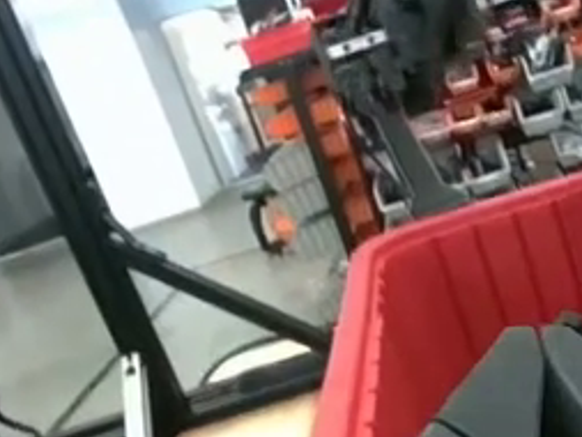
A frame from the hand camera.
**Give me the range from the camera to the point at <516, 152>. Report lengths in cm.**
Approx. 224.8 cm.

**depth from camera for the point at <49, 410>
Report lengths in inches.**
Approx. 138.2 in.

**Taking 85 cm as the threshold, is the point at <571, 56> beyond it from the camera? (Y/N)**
Y.

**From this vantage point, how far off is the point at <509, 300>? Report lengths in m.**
Approx. 0.556 m.

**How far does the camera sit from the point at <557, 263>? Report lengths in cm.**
Approx. 54.1 cm.

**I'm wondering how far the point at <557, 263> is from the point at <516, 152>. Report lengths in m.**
Approx. 1.796 m.

